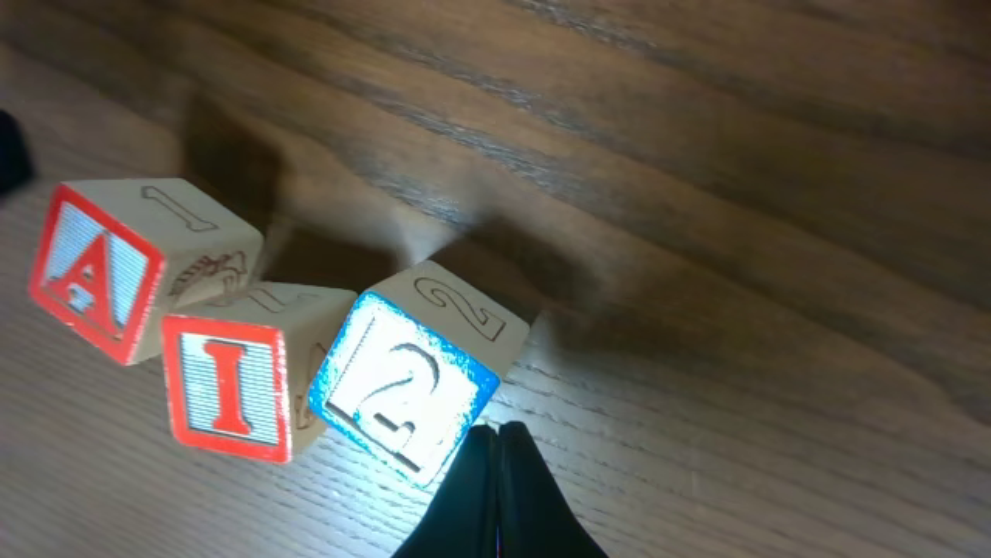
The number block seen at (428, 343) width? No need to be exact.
3 cm
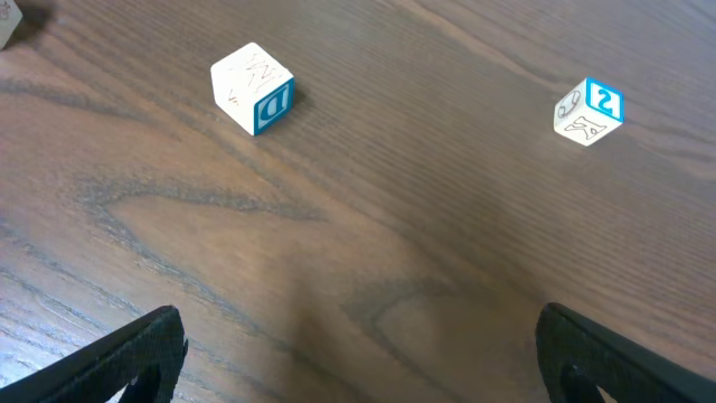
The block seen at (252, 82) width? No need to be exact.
4 cm
